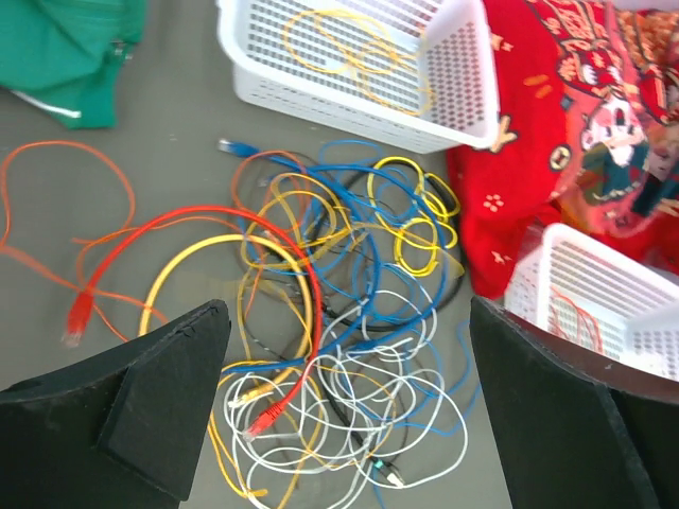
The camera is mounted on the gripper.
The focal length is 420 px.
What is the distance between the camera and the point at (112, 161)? approx. 15.7 inches
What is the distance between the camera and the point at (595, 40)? approx. 22.3 inches
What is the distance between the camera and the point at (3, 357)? approx. 12.8 inches
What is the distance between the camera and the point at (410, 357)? approx. 19.5 inches
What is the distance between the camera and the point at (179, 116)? approx. 17.4 inches
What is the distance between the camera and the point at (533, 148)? approx. 21.1 inches
